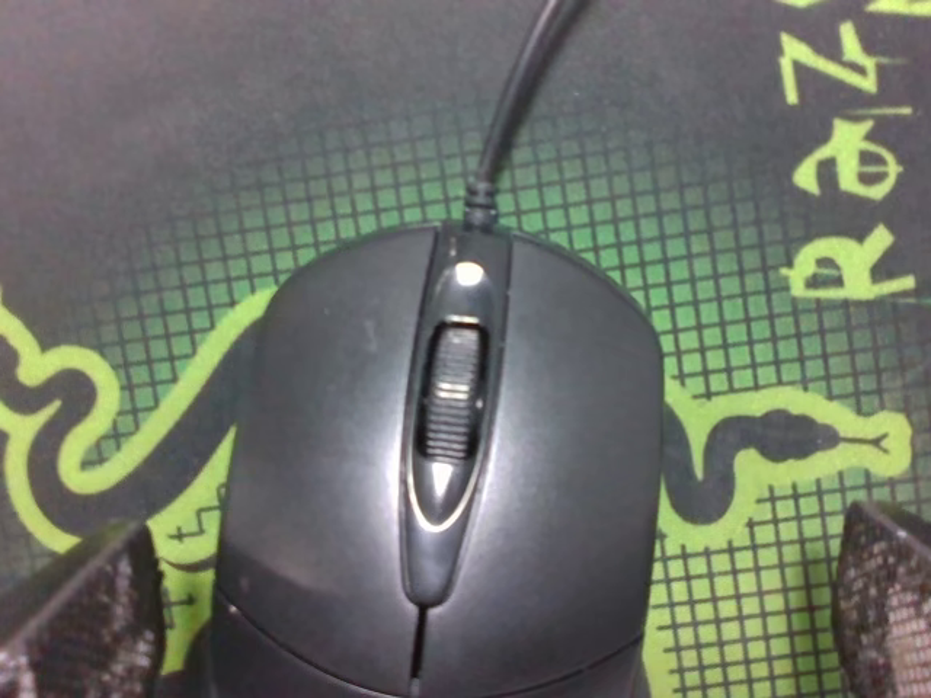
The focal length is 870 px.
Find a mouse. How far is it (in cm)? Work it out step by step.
Location: (441, 500)
Edge pixels: (256, 343), (662, 360)
Span in the image = √((662 − 256)² + (360 − 343)²) = 406 px
Physical span ≈ 5.6 cm
Distance from the camera = focal length × physical span ÷ span in the image = 870 × 5.6 ÷ 406 = 12.0 cm
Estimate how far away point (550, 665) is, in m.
0.109
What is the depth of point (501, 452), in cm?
11.1
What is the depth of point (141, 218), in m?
0.138
